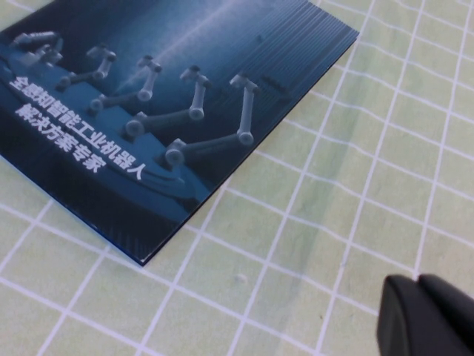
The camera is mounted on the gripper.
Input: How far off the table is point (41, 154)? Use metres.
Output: Its height is 0.000 m.
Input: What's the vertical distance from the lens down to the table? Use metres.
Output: It's 0.273 m up.
